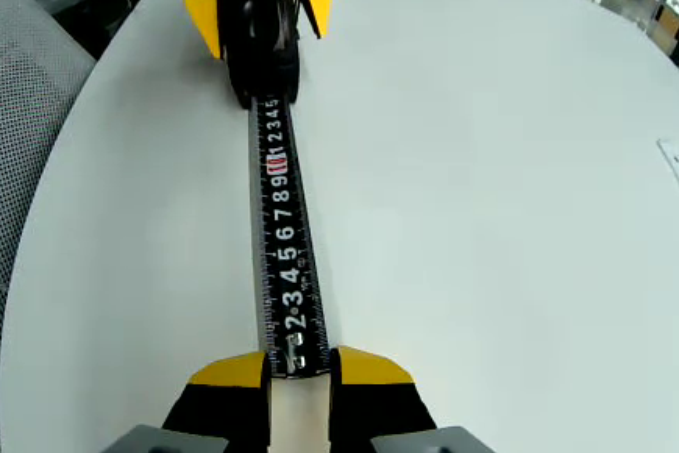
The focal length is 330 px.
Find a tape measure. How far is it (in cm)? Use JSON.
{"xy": [295, 344], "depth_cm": 11.7}
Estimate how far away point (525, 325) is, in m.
0.121
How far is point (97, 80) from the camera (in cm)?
24.4
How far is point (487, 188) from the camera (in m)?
0.164
